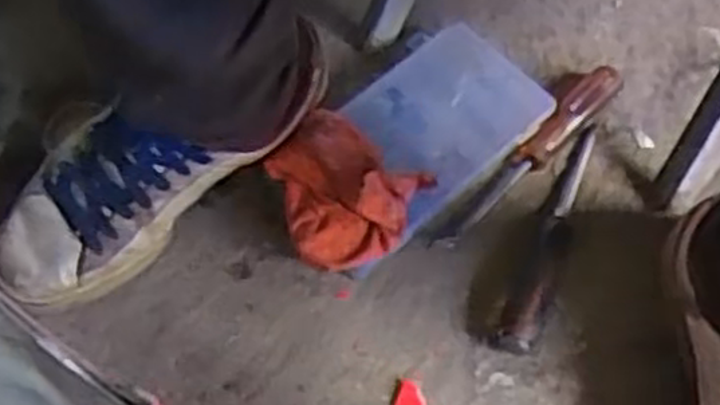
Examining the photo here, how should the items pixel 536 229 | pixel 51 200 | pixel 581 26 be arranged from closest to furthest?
pixel 51 200, pixel 536 229, pixel 581 26

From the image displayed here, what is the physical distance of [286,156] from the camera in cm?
66.9

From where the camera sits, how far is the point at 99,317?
662 millimetres

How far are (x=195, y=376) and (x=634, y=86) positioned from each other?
416 millimetres

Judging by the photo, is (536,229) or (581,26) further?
(581,26)

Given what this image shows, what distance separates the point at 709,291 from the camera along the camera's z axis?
0.597 m

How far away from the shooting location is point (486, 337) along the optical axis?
678mm

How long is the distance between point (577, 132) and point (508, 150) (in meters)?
0.058

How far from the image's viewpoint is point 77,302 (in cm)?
64.7

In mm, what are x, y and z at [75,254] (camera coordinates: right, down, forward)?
(-190, 35, 634)

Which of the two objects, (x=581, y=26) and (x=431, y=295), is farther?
(x=581, y=26)

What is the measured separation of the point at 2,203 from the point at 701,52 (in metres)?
0.561

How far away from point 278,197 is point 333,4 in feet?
0.577

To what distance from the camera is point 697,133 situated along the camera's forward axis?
0.715m

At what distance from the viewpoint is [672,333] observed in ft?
2.260

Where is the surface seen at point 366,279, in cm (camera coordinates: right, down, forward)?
(0.4, 5.4, 68.3)

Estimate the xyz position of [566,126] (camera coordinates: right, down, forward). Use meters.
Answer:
(0.155, -0.057, 0.740)

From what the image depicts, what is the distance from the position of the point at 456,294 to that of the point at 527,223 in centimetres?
7.6

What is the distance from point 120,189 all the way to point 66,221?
0.046m

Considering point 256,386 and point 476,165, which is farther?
point 476,165

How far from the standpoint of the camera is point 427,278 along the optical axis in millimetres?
691

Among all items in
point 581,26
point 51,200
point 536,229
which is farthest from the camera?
point 581,26

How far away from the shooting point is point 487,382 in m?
0.665
